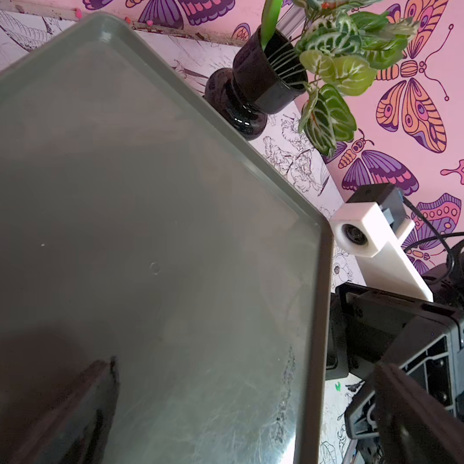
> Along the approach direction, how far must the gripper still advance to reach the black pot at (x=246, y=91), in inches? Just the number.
13.0
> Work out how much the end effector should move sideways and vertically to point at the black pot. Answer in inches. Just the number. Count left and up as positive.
[0.0, 2.0]
